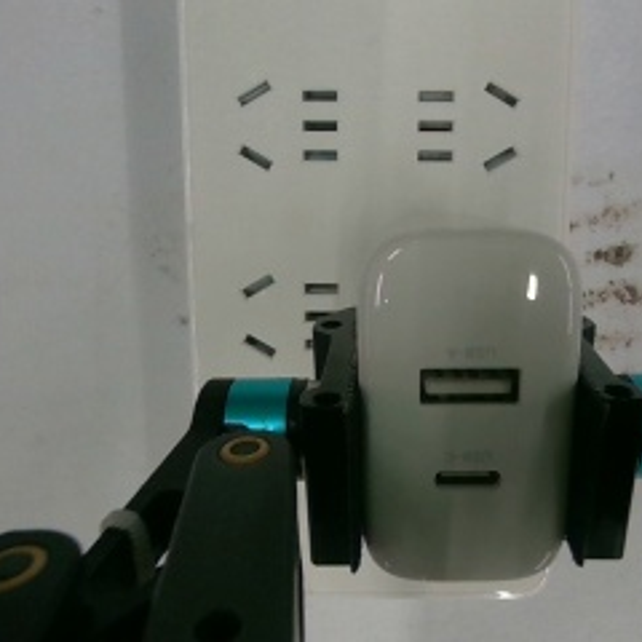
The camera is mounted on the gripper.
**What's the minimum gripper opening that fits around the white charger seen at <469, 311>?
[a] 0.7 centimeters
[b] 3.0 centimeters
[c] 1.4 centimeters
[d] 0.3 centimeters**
[b]

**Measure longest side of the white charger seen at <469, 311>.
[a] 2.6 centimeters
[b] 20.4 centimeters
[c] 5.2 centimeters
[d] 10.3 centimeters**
[c]

